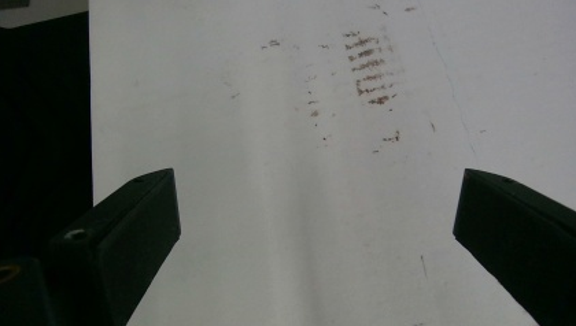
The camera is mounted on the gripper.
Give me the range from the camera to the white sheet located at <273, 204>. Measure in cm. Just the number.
22.7

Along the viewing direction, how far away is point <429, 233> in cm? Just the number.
21.8

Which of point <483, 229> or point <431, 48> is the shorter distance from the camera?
point <483, 229>

